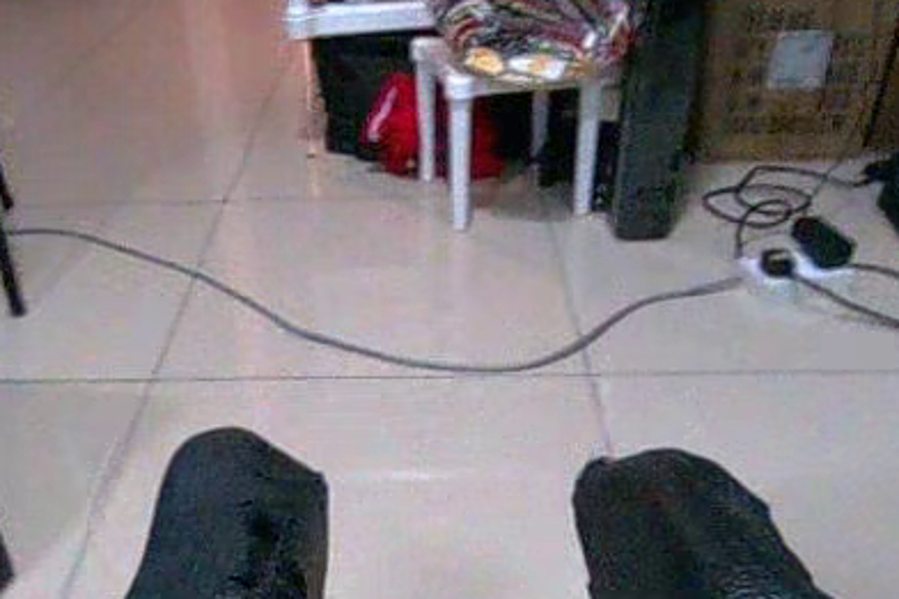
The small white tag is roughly 0.10 m across.
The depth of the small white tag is 1.54 m.
